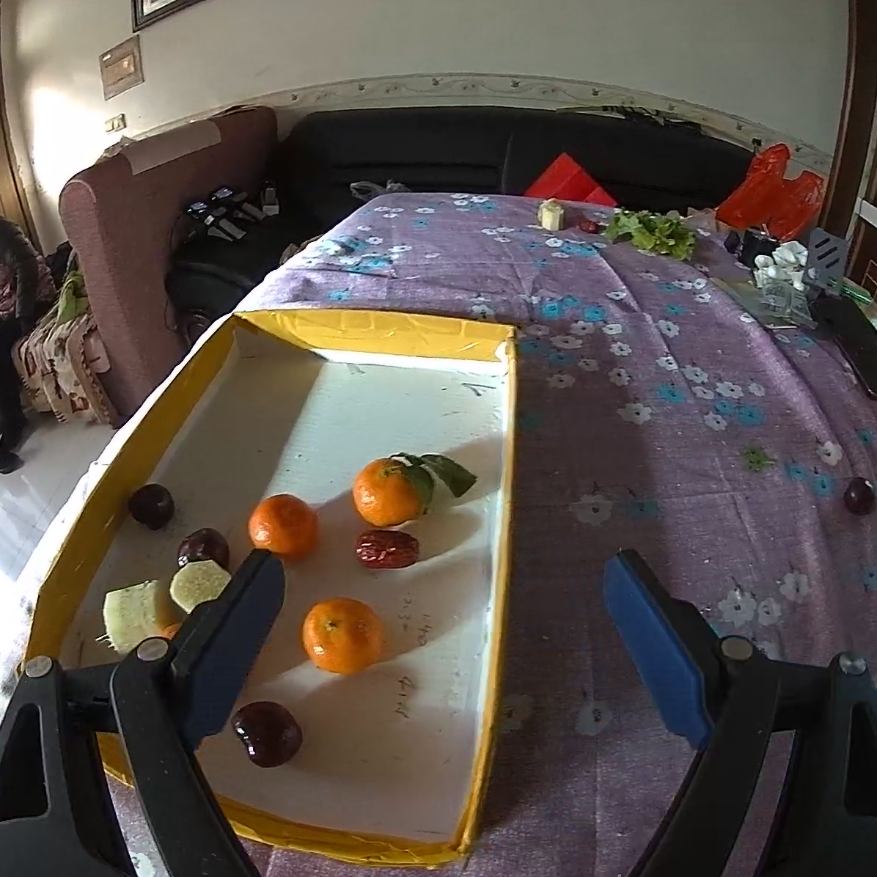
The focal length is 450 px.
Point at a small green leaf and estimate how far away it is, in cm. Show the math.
Position in the image: (449, 471)
Edges: (432, 454), (468, 489)
Apparent size = √((468 - 432)² + (489 - 454)²) = 50 px
Actual size ≈ 2.8 cm
Depth = focal length × actual size / apparent size = 450 × 2.8 / 50 = 25.2 cm
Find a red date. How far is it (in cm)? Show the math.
Position in the image: (376, 547)
Edges: (355, 549), (419, 549)
Apparent size = 419 - 355 = 64 px
Actual size ≈ 3.1 cm
Depth = focal length × actual size / apparent size = 450 × 3.1 / 64 = 21.8 cm
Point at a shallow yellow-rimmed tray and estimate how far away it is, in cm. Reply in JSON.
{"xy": [287, 402], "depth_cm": 31.0}
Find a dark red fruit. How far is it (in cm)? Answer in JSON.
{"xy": [266, 729], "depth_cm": 14.1}
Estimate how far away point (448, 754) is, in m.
0.155
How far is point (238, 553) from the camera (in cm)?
22.2
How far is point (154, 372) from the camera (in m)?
1.217
